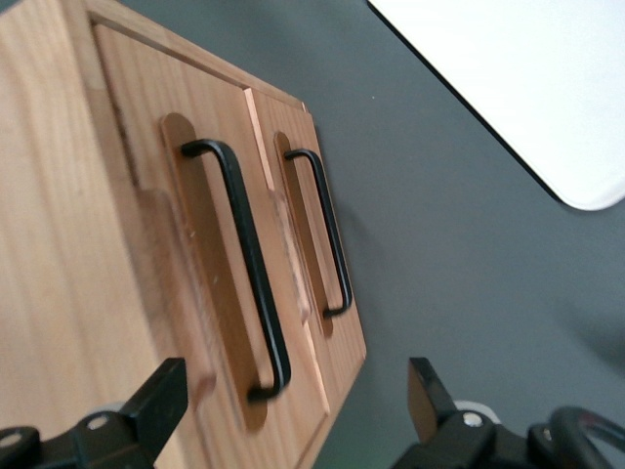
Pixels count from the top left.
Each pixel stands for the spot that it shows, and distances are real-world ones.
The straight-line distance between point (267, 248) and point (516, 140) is 30.1 centimeters.
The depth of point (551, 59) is 38.5 centimeters.
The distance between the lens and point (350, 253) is 49.2 centimeters.
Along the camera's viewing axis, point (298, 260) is 34.2 centimeters out.
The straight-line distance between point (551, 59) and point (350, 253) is 30.6 centimeters.
